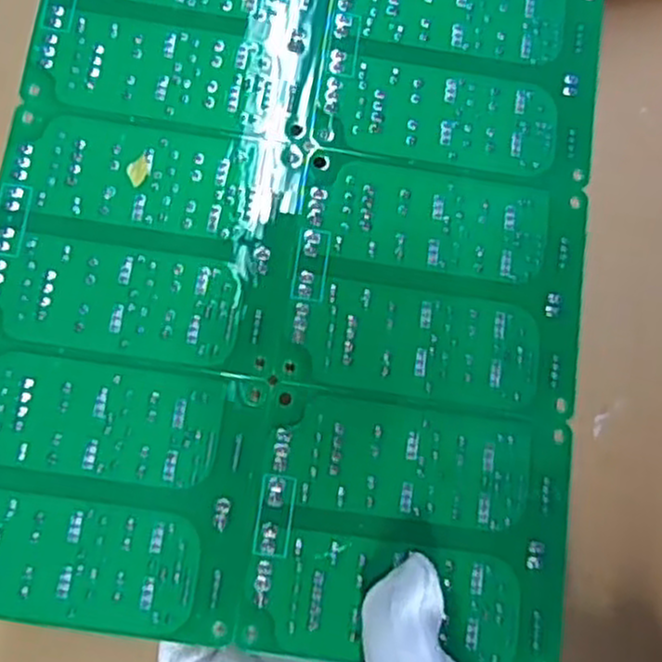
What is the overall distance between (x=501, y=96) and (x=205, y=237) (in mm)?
103

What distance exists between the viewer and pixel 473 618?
220mm

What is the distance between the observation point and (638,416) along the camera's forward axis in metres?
0.323

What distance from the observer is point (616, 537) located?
1.054 ft

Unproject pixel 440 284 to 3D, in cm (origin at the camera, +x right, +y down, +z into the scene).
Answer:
(3.3, -1.5, 22.2)

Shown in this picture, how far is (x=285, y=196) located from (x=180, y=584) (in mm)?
111

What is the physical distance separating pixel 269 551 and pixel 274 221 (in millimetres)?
92

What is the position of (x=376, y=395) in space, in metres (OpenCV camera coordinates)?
(0.013, 0.017, 0.220)

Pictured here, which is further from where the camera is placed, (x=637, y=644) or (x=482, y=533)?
(x=637, y=644)

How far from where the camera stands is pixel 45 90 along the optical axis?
0.701ft

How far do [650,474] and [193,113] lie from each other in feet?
0.785

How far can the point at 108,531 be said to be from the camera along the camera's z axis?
21.3 centimetres

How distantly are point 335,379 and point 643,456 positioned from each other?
16.9 centimetres

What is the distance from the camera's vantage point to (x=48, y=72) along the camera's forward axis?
214mm

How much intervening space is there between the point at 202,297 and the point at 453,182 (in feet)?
0.273

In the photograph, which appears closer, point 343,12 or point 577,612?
point 343,12

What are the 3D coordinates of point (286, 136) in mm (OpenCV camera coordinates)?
(-14, -60, 218)

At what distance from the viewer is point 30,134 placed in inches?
8.38

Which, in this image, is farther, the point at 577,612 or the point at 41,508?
the point at 577,612

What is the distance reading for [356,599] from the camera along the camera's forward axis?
0.710 ft

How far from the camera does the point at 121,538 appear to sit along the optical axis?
213 mm
